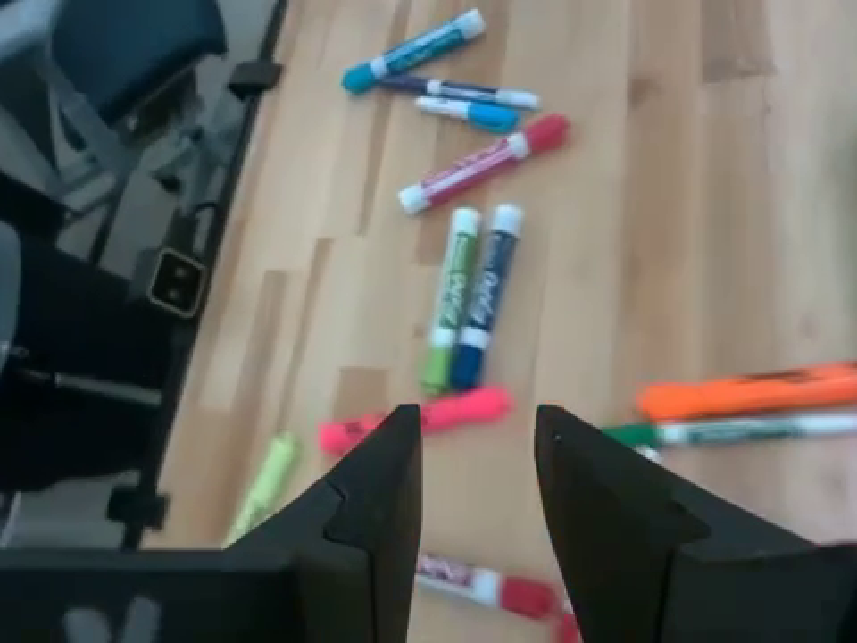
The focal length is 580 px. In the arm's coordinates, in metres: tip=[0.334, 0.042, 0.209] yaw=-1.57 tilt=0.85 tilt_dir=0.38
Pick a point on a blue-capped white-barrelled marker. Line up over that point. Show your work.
Blue-capped white-barrelled marker: pixel (490, 116)
Where the gripper would land: (612, 521)
Gap right in the picture ≈ -0.045 m
Gap up in the picture ≈ 0.265 m
Picture right, in the arm's axes = (cos(yaw), sin(yaw)) = (cos(-1.57), sin(-1.57)) = (0.001, -1.000)
Picture up, in the arm's axes = (-sin(yaw), cos(yaw)) = (1.000, 0.001)
Move = gap right × picture right + gap up × picture up = -0.045 × (0.001, -1.000) + 0.265 × (1.000, 0.001) = (0.265, 0.045) m
Goal = tip + move = (0.334, 0.042) + (0.265, 0.045) = (0.599, 0.087) m
Length of the move = √(0.265² + 0.045²) = 0.269 m
Lined up to begin with (within 0.02 m)? 0.269 ≥ 0.02, so no
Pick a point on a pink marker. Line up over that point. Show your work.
Pink marker: pixel (541, 136)
Where the gripper would land: (612, 521)
Gap right in the picture ≈ -0.011 m
Gap up in the picture ≈ 0.234 m
Picture right, in the arm's axes = (cos(yaw), sin(yaw)) = (cos(-1.57), sin(-1.57)) = (0.001, -1.000)
Picture up, in the arm's axes = (-sin(yaw), cos(yaw)) = (1.000, 0.001)
Move = gap right × picture right + gap up × picture up = -0.011 × (0.001, -1.000) + 0.234 × (1.000, 0.001) = (0.234, 0.011) m
Goal = tip + move = (0.334, 0.042) + (0.234, 0.011) = (0.568, 0.053) m
Length of the move = √(0.234² + 0.011²) = 0.234 m
Lined up to begin with (within 0.02 m)? 0.234 ≥ 0.02, so no
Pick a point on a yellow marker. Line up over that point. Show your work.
Yellow marker: pixel (268, 484)
Where the gripper would land: (612, 521)
Gap right in the picture ≈ -0.206 m
Gap up in the picture ≈ 0.029 m
Picture right, in the arm's axes = (cos(yaw), sin(yaw)) = (cos(-1.57), sin(-1.57)) = (0.001, -1.000)
Picture up, in the arm's axes = (-sin(yaw), cos(yaw)) = (1.000, 0.001)
Move = gap right × picture right + gap up × picture up = -0.206 × (0.001, -1.000) + 0.029 × (1.000, 0.001) = (0.029, 0.206) m
Goal = tip + move = (0.334, 0.042) + (0.029, 0.206) = (0.363, 0.248) m
Length of the move = √(0.029² + 0.206²) = 0.208 m
Lined up to begin with (within 0.02 m)? 0.208 ≥ 0.02, so no
